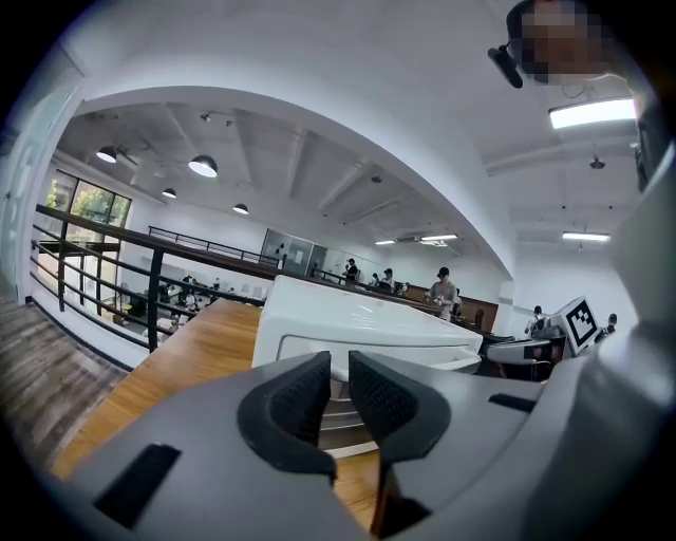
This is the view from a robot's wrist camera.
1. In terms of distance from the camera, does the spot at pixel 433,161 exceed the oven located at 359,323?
yes
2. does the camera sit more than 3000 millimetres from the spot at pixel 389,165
no
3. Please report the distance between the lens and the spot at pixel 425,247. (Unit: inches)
208.0
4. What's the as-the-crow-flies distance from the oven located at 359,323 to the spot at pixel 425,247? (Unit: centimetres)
609.2
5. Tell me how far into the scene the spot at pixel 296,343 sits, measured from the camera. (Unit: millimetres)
132
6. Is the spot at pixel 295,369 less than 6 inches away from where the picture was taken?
yes
